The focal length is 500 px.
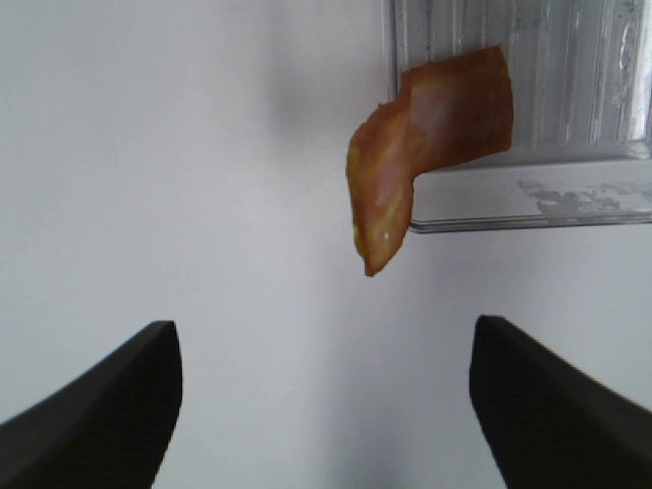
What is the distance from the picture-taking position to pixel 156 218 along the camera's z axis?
23.8 cm

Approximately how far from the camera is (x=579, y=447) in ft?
0.25

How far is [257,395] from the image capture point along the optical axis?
269mm

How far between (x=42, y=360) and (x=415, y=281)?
202mm

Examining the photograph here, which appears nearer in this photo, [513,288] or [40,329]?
[513,288]

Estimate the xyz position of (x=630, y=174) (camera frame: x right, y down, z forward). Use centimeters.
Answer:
(12.9, -2.0, 21.4)

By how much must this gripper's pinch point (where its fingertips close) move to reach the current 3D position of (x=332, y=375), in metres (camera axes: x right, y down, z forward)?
(0.004, 0.047, 0.140)

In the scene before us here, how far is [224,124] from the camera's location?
0.22 meters

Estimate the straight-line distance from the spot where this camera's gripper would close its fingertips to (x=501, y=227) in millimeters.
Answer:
89

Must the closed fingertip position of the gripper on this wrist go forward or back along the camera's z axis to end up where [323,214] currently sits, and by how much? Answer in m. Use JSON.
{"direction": "forward", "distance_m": 0.110}

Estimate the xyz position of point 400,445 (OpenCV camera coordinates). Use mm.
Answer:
(41, 120, 273)

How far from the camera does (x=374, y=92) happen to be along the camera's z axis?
0.690 ft

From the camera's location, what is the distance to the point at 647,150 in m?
0.21

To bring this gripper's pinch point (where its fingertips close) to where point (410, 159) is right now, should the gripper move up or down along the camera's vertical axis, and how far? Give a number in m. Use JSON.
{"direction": "up", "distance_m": 0.058}

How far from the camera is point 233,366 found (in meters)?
0.26

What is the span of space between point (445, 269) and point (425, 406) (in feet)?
0.26

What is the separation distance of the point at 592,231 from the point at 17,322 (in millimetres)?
285

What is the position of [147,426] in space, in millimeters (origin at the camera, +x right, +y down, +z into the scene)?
(-35, 40, 100)

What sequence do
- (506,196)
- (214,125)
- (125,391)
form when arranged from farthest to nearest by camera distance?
(214,125), (506,196), (125,391)

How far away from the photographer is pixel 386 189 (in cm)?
14.2

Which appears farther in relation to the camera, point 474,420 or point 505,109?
point 474,420

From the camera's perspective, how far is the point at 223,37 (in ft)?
0.68

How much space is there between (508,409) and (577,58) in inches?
6.11

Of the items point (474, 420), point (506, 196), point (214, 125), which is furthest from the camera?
point (474, 420)

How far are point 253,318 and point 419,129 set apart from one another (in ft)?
0.40

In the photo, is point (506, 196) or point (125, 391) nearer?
point (125, 391)
